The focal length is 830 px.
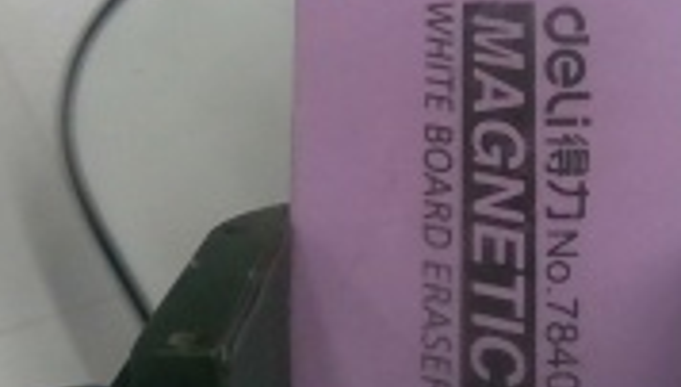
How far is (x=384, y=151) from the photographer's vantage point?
0.089 meters

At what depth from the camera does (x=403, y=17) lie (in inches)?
3.56

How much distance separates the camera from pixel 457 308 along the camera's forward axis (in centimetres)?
8.7

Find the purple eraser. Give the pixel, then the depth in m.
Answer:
(506, 224), 0.086 m

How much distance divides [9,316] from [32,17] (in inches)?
3.80

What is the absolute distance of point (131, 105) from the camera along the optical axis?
17.0cm

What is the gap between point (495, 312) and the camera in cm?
8.6

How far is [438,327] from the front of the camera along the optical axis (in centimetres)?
8.7

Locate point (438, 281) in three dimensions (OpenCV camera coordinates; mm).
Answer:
(10, 9, 87)

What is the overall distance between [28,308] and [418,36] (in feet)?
0.408

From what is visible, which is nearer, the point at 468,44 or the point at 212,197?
the point at 468,44

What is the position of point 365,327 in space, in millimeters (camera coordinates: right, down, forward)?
(3, 14, 89)

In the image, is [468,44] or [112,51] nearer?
[468,44]

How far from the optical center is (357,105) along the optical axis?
0.090 m

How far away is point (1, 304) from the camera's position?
0.181 m
